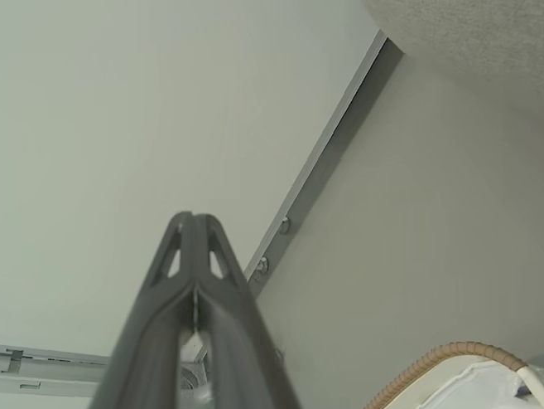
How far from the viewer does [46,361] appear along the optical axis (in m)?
0.76

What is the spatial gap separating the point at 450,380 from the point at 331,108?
17.02 inches

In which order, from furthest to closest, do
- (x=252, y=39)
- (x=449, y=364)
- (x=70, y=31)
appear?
(x=252, y=39) > (x=70, y=31) > (x=449, y=364)

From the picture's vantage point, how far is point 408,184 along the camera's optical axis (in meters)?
0.65

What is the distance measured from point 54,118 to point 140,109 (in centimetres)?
13.0

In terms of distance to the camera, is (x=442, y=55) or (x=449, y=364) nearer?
(x=442, y=55)

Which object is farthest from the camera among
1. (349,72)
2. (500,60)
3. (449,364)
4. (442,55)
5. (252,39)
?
(349,72)

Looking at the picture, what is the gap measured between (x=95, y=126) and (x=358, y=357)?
0.53 meters

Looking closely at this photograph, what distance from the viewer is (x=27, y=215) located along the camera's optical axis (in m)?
0.61

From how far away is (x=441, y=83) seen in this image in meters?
0.64

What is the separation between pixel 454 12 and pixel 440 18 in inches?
0.56

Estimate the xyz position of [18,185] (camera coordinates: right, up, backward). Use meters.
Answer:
(-0.402, 0.029, -0.581)

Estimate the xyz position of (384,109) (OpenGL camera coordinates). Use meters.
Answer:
(0.183, 0.159, -0.726)

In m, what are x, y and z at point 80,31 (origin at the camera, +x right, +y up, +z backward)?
(-0.256, 0.236, -0.503)

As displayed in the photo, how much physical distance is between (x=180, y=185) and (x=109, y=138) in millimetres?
146

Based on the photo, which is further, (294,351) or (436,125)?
(294,351)

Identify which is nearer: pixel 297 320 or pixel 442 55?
pixel 442 55

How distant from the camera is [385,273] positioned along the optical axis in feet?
2.15

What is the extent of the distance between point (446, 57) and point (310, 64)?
0.36 metres

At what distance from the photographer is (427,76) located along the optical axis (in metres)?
0.67

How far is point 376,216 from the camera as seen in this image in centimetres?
69.2

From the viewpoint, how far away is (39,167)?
578 millimetres

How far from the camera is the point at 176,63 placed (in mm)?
572
